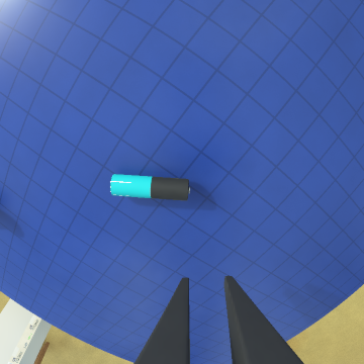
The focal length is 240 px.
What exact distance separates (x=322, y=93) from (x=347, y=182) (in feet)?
0.239

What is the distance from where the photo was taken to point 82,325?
0.242 m

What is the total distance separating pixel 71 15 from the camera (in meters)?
0.118

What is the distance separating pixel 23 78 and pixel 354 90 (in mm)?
233

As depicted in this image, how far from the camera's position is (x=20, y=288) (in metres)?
0.224

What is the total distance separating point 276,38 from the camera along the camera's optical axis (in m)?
0.123

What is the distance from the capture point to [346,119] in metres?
0.139

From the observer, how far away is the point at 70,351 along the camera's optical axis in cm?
165.4

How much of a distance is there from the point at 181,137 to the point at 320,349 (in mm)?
2430

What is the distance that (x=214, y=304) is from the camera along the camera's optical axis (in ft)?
0.696

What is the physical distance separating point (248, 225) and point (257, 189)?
1.19 inches

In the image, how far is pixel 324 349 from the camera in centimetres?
156.2

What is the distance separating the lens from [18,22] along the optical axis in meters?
0.117

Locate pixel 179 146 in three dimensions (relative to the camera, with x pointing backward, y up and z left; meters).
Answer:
(-0.152, 0.023, 0.002)

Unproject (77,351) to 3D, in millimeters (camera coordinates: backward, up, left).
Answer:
(-1634, -1506, 918)

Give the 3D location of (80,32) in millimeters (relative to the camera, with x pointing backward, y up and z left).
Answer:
(-124, 95, 64)

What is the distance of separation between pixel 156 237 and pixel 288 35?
0.170 meters
